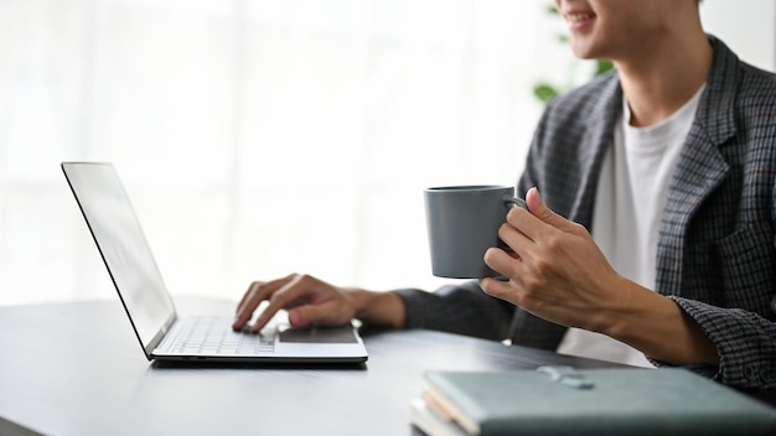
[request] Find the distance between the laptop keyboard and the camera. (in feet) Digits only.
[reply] 5.1
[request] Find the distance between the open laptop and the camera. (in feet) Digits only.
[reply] 5.4
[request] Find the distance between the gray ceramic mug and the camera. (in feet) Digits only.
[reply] 4.5
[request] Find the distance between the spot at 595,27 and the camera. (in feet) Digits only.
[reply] 6.0
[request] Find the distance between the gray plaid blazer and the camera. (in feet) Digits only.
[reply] 5.7
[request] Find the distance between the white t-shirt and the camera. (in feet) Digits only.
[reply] 6.2
